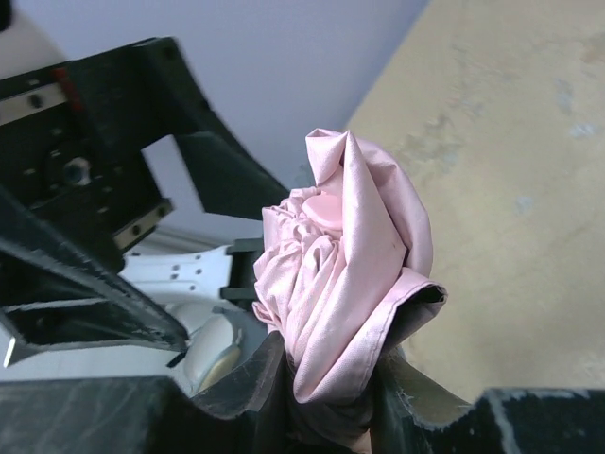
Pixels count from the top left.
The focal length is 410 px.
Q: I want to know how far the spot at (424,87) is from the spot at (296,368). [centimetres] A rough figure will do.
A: The distance from the spot at (424,87) to the spot at (296,368) is 47cm.
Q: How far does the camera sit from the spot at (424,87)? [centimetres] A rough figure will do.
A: The distance from the camera to the spot at (424,87) is 49cm.
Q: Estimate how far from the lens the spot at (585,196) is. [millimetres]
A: The spot at (585,196) sits 280mm from the camera.
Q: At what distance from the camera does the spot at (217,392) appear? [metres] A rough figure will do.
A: The range from the camera to the spot at (217,392) is 0.08m.
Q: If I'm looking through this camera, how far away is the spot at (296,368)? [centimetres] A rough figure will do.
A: From where the picture was taken, the spot at (296,368) is about 10cm away.
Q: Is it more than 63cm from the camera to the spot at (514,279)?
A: No.
